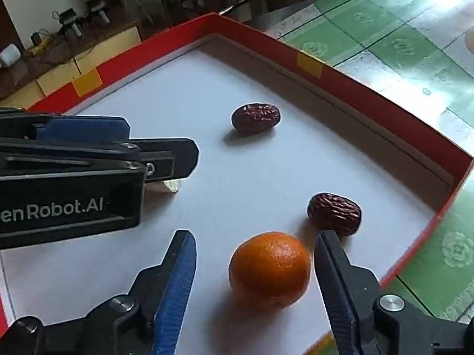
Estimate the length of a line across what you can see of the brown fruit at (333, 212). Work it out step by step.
Real size: about 2.8 cm
Edge pixels: (307, 205), (360, 221)
Size in the image = sqrt((360 - 307)^2 + (221 - 205)^2) = 55 px
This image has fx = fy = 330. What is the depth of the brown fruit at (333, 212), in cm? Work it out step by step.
Depth = focal length * real size / size in the image = 330 * 2.8 / 55 = 16.8 cm
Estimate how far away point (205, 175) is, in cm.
19.9
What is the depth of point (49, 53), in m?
1.472
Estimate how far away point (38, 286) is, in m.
0.155
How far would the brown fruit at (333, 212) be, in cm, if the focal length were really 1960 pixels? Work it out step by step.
Depth = focal length * real size / size in the image = 1960 * 2.8 / 55 = 99.8 cm
